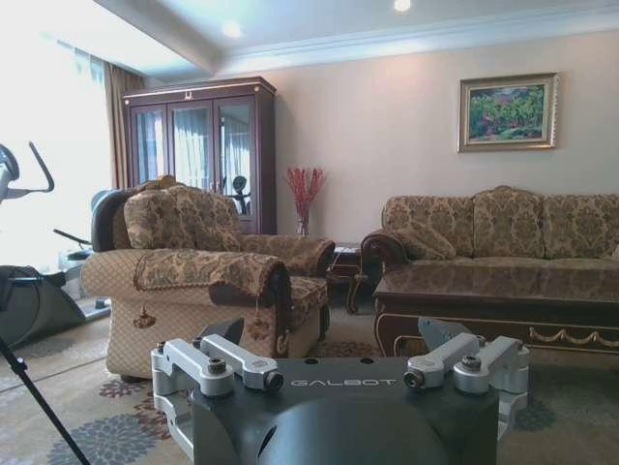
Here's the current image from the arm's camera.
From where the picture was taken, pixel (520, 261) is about 2.862m away.
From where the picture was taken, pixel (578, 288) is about 1.607m away.
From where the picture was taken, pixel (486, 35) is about 3.261m away.
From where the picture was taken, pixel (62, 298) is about 2.566m away.
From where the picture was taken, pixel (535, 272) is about 1.988m away.
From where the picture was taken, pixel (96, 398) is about 1.696m away.
